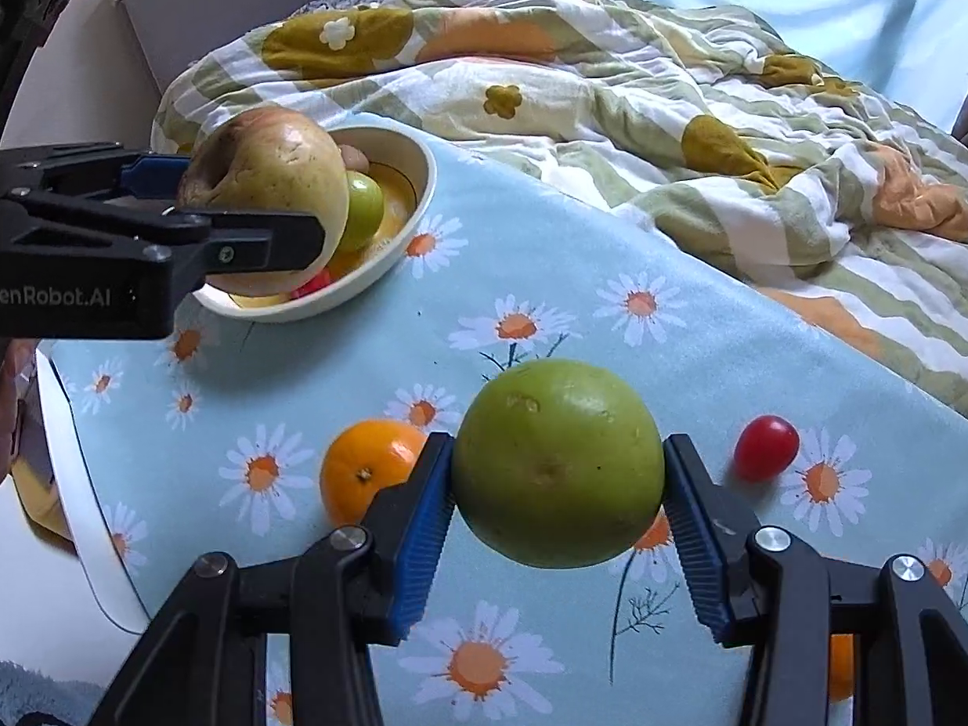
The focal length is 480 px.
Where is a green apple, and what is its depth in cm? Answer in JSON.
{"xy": [558, 463], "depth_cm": 9.2}
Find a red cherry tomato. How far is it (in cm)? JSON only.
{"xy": [766, 446], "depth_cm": 20.9}
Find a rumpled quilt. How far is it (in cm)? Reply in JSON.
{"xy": [711, 120], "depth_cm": 63.9}
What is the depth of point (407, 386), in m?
0.256
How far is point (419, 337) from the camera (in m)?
0.275
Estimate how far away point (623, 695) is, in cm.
16.3
